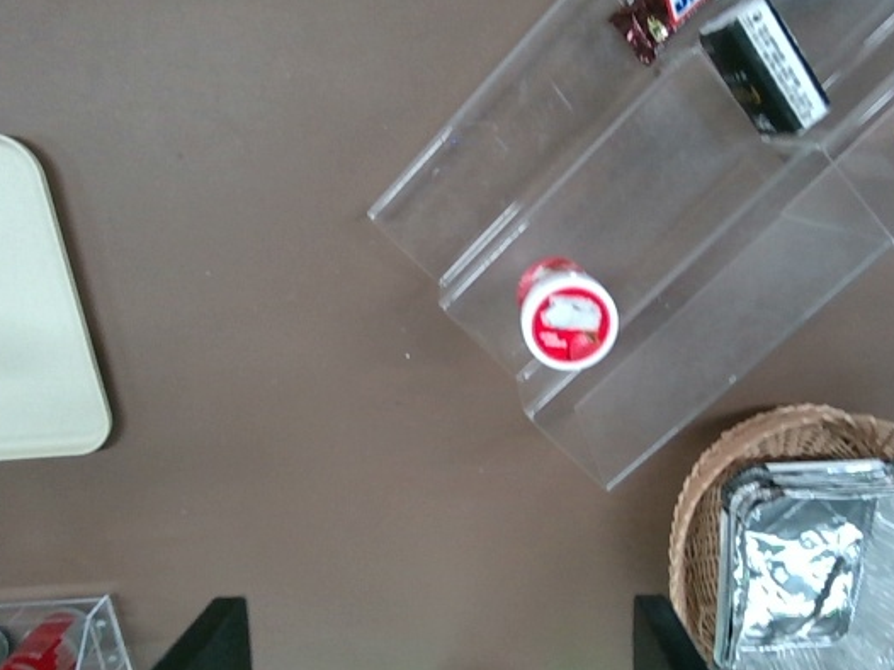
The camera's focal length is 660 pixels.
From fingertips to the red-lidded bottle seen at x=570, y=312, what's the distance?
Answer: 9.4 in
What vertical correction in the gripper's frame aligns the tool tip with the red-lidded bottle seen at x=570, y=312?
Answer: up: 2.4 in
